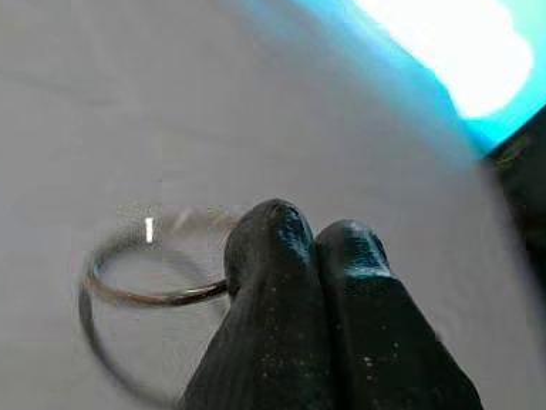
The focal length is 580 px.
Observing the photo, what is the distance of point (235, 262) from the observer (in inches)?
3.71

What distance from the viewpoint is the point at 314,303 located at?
0.225ft

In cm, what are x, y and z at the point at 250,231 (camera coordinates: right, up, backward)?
(-0.4, -0.4, -9.5)

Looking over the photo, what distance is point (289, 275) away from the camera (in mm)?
72

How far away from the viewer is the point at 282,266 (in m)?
0.074

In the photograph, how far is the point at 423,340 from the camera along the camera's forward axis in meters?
0.065

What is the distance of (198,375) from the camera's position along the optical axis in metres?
0.064

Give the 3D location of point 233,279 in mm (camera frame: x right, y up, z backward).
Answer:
(-6, -12, -90)

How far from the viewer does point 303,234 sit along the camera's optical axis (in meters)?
0.091

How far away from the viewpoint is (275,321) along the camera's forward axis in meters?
0.064
